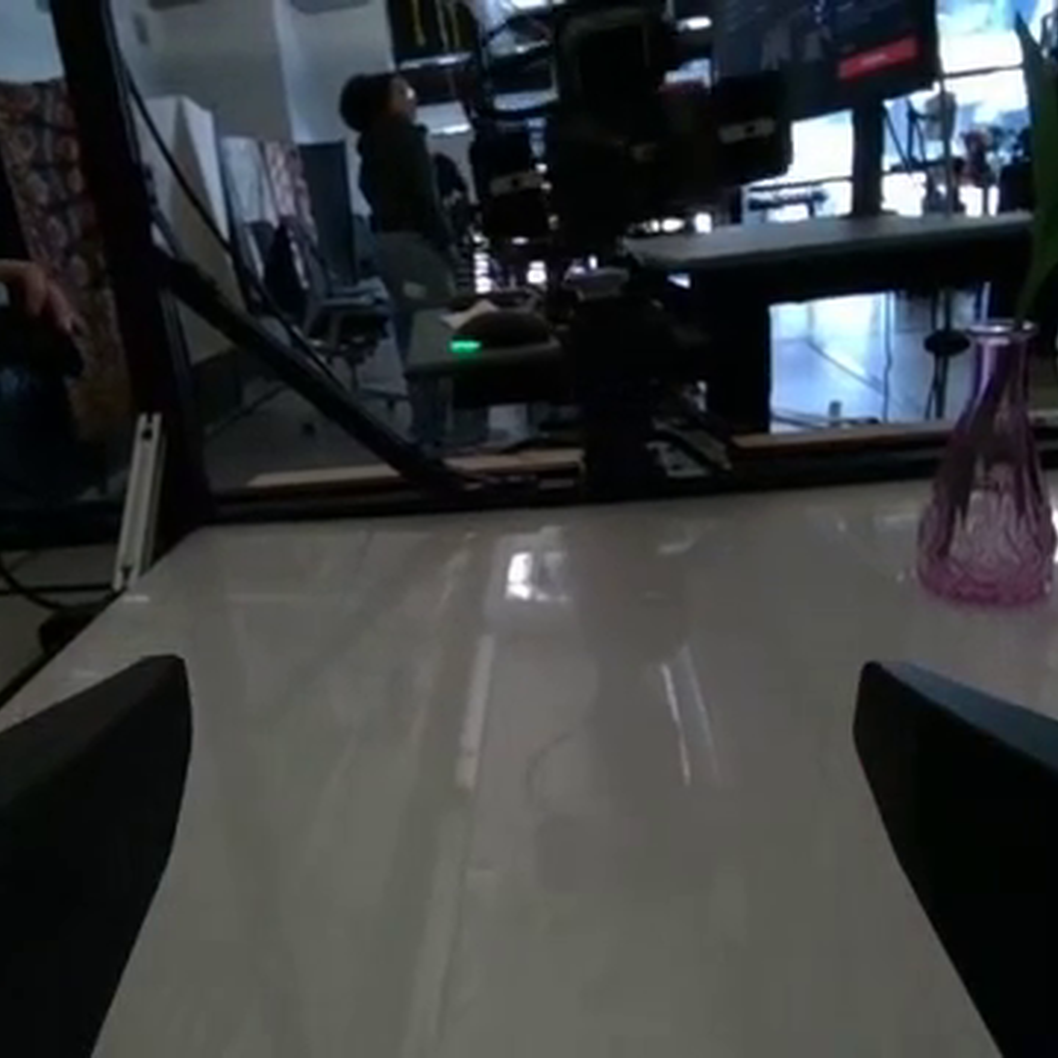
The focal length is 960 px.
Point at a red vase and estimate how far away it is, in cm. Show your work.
Pixel: (985, 524)
Edge pixels: (987, 324), (987, 603)
Apparent size = 603 − 324 = 279 px
True size ≈ 14.7 cm
Depth = focal length × true size / apparent size = 960 × 14.7 / 279 = 50.6 cm
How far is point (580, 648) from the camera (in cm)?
51.3
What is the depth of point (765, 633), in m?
0.503
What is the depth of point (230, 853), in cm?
38.2
